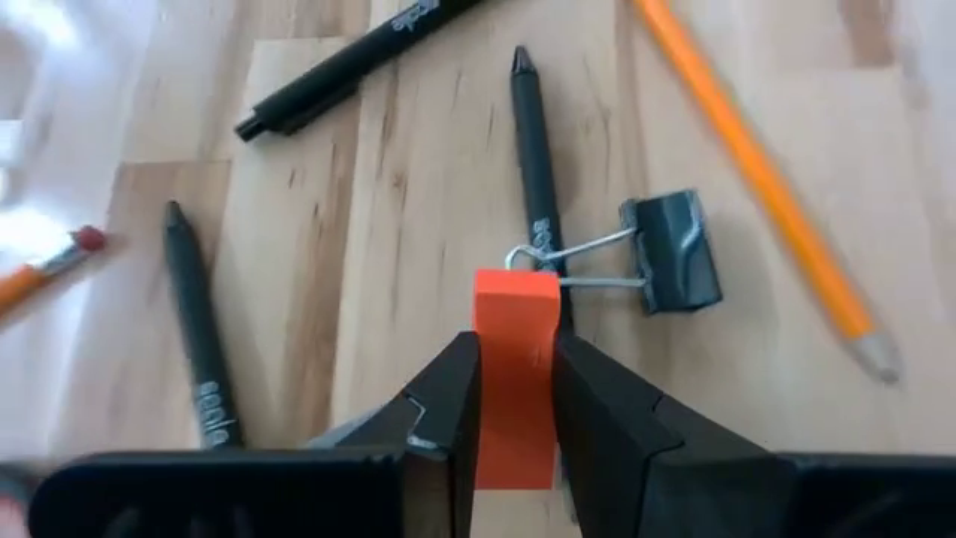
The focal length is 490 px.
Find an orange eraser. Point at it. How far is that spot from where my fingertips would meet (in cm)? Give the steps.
Where the fingertips would meet: at (526, 358), depth ≈ 11.0 cm
Orange eraser: at (517, 307), depth ≈ 9.6 cm
Ahead = object depth − fingertip depth = 9.6 − 11.0 = -1.4 cm
Right of the fingertips ≈ -0.3 cm
Down from the fingertips ≈ -1.2 cm
Straight-line distance = √(ahead² + right² + down²) = √((-1.4)² + (-0.3)² + (-1.2)²) = 1.9 cm
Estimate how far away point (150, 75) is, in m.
0.180
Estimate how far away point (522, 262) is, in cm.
14.8
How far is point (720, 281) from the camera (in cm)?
14.2
